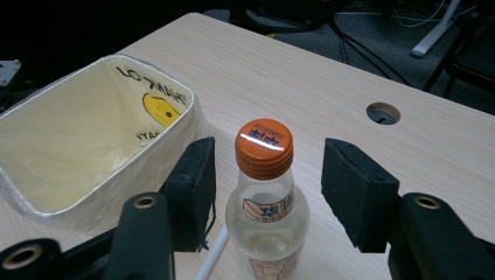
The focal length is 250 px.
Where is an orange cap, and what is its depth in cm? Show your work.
Location: (263, 139)
Edge pixels: (263, 119), (263, 179)
Span in the image = 179 - 119 = 60 px
Actual span ≈ 2.9 cm
Depth = focal length · actual span / span in the image = 250 · 2.9 / 60 = 12.1 cm
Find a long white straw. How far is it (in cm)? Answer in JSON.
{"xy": [215, 250], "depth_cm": 28.8}
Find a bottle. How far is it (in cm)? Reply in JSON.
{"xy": [266, 211], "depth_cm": 14.2}
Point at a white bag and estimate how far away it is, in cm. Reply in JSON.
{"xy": [97, 135], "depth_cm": 32.9}
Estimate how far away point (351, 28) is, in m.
1.684
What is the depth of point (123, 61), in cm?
29.9
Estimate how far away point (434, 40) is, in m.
1.460
